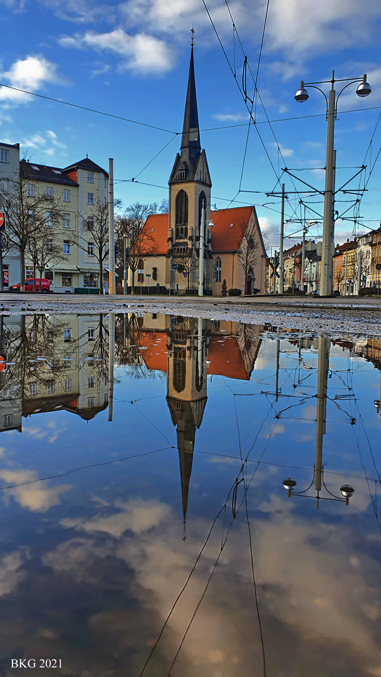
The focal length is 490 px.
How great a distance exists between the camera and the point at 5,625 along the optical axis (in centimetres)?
137

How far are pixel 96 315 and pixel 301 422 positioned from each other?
12.7 m

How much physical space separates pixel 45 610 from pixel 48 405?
2573 millimetres

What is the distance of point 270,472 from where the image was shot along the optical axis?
2.50 m

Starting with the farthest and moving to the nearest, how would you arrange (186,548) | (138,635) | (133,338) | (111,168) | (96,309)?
(111,168) → (96,309) → (133,338) → (186,548) → (138,635)

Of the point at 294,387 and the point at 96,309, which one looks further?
the point at 96,309

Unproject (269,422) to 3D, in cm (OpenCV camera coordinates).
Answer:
(57, 60, 352)

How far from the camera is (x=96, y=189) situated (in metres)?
70.9

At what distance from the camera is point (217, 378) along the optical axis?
5.19 meters

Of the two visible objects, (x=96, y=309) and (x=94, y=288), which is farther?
(x=94, y=288)

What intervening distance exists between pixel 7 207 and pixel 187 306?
31545 millimetres

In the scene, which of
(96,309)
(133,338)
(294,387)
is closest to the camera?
(294,387)

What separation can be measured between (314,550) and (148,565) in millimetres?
598

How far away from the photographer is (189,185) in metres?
73.4

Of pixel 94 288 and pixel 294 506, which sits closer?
pixel 294 506

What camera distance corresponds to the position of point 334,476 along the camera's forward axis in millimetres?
2482

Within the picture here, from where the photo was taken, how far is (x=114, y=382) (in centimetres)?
493

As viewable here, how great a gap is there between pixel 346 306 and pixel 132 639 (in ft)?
64.3

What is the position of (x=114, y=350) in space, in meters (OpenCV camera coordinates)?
(-1.15, 0.18, 7.39)

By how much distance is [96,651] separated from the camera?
1.30 meters

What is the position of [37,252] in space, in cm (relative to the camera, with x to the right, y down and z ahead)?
(-1778, -1000, 5694)

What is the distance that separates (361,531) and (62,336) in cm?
790

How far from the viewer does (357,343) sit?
29.4 ft
